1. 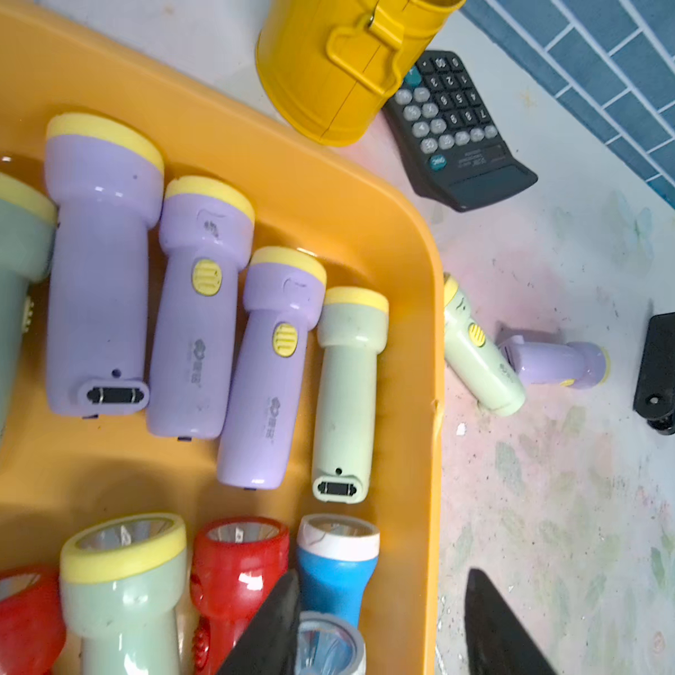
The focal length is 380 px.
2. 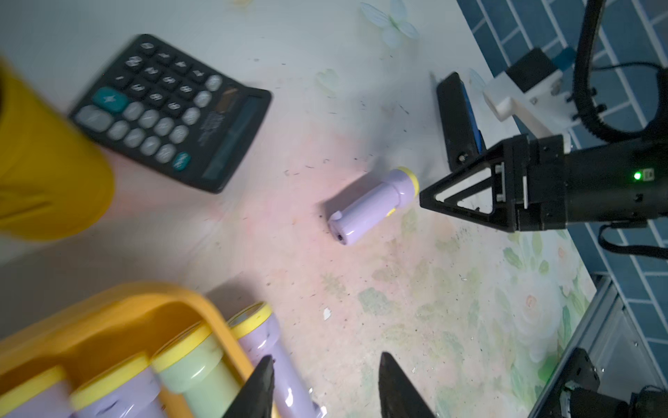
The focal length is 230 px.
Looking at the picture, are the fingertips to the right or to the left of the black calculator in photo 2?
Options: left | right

right

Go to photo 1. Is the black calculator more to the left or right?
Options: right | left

right

